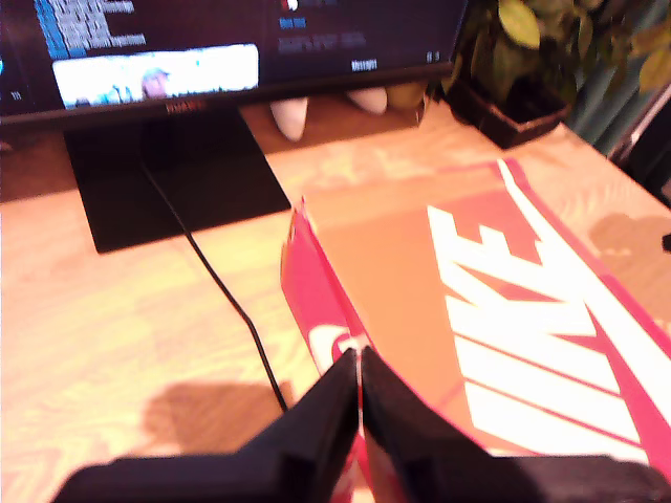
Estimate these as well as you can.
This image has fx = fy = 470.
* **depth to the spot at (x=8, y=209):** 17.0 inches.
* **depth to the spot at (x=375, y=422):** 3.9 inches.
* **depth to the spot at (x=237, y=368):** 15.1 inches.
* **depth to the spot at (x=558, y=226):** 15.5 inches.
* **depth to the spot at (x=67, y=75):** 13.0 inches.
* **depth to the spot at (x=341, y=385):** 4.2 inches.
